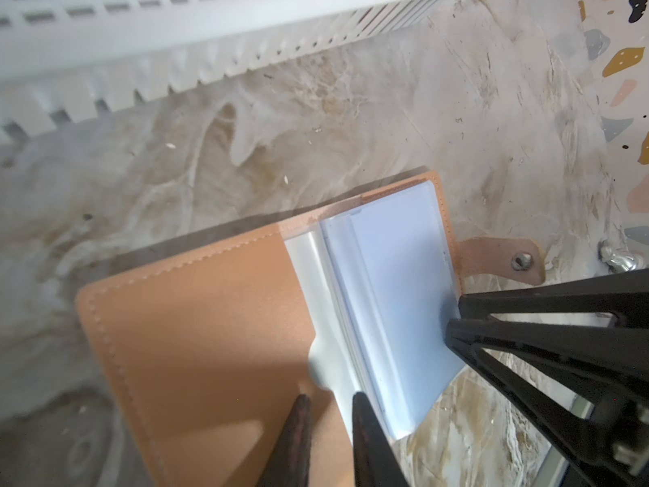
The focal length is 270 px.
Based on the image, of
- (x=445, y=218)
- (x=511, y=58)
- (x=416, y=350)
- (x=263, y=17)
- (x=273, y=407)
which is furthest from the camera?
(x=511, y=58)

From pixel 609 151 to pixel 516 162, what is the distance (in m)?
0.336

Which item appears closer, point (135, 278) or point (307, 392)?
point (135, 278)

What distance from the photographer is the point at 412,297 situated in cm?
12.9

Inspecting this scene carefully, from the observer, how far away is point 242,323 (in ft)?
0.288

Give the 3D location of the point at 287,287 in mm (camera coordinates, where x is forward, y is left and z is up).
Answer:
(97, 13, -15)

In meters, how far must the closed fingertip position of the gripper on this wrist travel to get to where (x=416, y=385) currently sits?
0.052

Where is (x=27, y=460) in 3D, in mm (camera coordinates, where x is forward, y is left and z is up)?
(65, 70, -48)

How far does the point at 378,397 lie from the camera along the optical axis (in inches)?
4.51

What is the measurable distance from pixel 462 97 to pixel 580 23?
313 millimetres

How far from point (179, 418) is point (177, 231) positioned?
0.050m

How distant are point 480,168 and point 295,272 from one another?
154 millimetres

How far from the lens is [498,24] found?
0.217m

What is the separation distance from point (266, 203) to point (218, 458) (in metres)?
0.077

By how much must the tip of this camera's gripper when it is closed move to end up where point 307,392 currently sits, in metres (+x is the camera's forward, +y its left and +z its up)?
(0.005, 0.009, 0.003)

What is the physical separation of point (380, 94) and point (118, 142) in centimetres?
11.3

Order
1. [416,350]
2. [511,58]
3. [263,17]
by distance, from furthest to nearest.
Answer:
[511,58] > [416,350] > [263,17]

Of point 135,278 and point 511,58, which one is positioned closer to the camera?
point 135,278

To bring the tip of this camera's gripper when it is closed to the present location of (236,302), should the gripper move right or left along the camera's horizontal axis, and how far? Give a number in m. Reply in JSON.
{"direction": "left", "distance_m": 0.031}

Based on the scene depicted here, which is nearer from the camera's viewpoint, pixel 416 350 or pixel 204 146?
pixel 204 146

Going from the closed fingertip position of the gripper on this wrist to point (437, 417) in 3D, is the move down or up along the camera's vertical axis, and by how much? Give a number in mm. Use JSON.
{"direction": "down", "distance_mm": 32}

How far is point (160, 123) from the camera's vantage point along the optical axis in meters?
0.087

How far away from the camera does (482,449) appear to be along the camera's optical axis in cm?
15.6

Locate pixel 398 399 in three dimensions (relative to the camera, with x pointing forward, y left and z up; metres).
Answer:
(0.118, -0.033, -0.065)

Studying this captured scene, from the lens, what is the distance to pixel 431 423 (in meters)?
0.136

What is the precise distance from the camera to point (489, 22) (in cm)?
21.0

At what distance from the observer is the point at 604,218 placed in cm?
32.1
